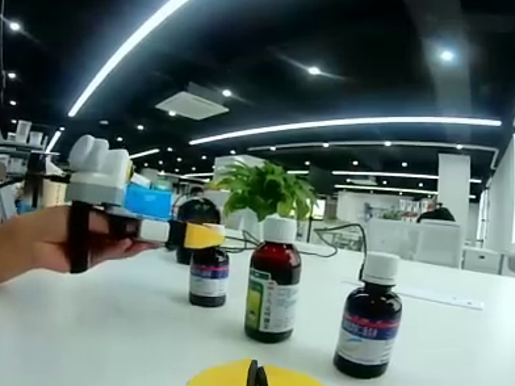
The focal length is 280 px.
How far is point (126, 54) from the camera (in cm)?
252.5
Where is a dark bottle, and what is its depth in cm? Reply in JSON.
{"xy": [371, 322], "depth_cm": 18.7}
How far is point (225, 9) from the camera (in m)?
2.090
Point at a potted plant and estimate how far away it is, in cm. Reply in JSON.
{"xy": [260, 185], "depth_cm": 97.3}
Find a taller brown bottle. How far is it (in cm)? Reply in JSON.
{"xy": [272, 282], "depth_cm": 24.0}
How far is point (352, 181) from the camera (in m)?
5.041
